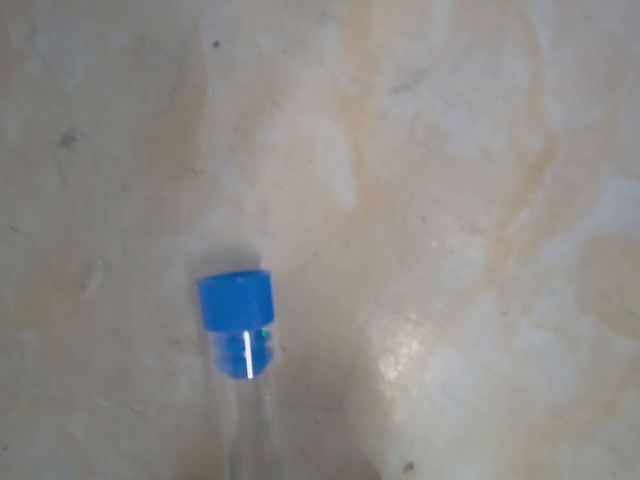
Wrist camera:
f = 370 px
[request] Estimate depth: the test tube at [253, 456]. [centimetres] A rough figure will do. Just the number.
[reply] 8
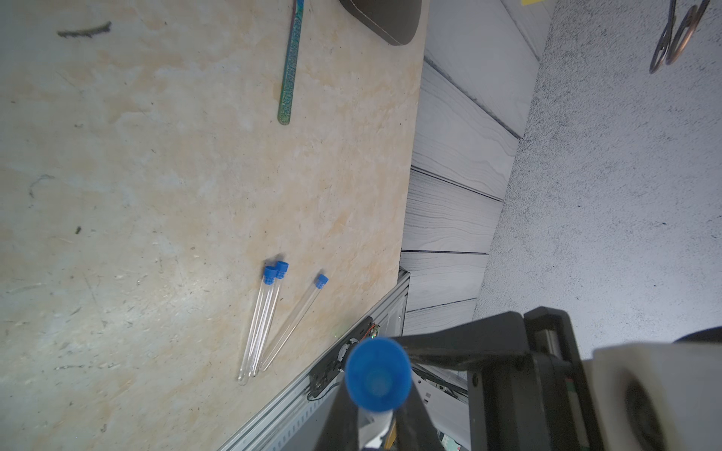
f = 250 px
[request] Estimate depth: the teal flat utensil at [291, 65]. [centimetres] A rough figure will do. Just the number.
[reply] 28
